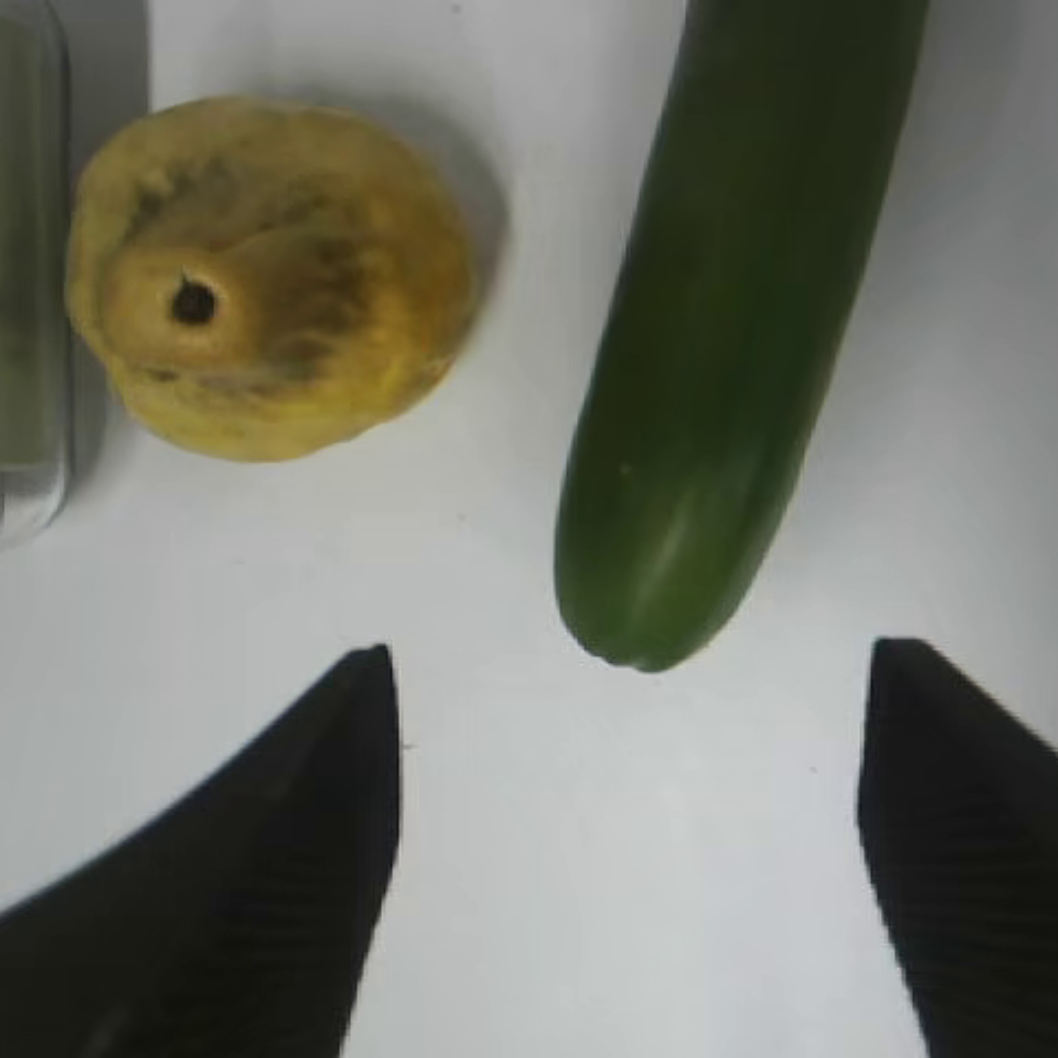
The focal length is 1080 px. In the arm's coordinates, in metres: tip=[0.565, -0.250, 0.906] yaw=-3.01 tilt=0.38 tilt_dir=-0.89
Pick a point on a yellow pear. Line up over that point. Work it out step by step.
Yellow pear: pixel (272, 263)
Where the gripper would land: (700, 592)
Gap right in the picture: about -0.059 m
Gap up in the picture: about 0.054 m
Picture right, in the arm's axes = (cos(yaw), sin(yaw)) = (cos(-3.01), sin(-3.01)) = (-0.991, -0.131)
Picture up, in the arm's axes = (-sin(yaw), cos(yaw)) = (0.131, -0.991)
Move = gap right * picture right + gap up * picture up = -0.059 * (-0.991, -0.131) + 0.054 * (0.131, -0.991) = (0.066, -0.046) m
Goal = tip + move = (0.565, -0.250) + (0.066, -0.046) = (0.631, -0.296) m
Length of the move = sqrt(0.066^2 + (-0.046)^2) = 0.080 m
Lined up to begin with (within 0.02 m)? 0.080 >= 0.02, so no
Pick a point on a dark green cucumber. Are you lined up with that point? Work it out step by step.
Dark green cucumber: pixel (787, 104)
Where the gripper would land: (700, 592)
Gap right in the picture: about 0.014 m
Gap up in the picture: about 0.083 m
Picture right, in the arm's axes = (cos(yaw), sin(yaw)) = (cos(-3.01), sin(-3.01)) = (-0.991, -0.131)
Picture up, in the arm's axes = (-sin(yaw), cos(yaw)) = (0.131, -0.991)
Move = gap right * picture right + gap up * picture up = 0.014 * (-0.991, -0.131) + 0.083 * (0.131, -0.991) = (-0.003, -0.084) m
Goal = tip + move = (0.565, -0.250) + (-0.003, -0.084) = (0.562, -0.334) m
Length of the move = sqrt((-0.003)^2 + (-0.084)^2) = 0.084 m
Lined up (within 0.02 m)? 0.084 >= 0.02, so no
